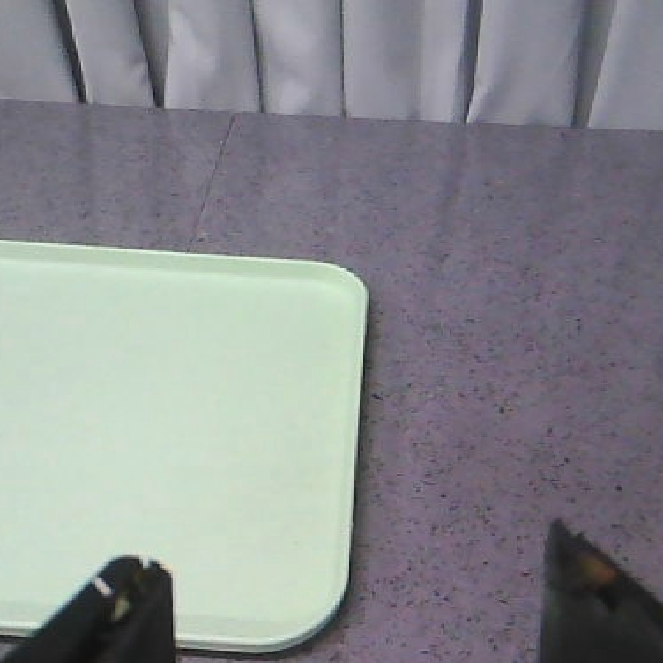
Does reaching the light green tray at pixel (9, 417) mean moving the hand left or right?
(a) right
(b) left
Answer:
b
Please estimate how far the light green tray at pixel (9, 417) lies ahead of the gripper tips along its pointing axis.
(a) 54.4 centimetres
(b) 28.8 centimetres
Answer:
b
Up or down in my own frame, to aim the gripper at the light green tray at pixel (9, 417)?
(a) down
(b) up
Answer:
a
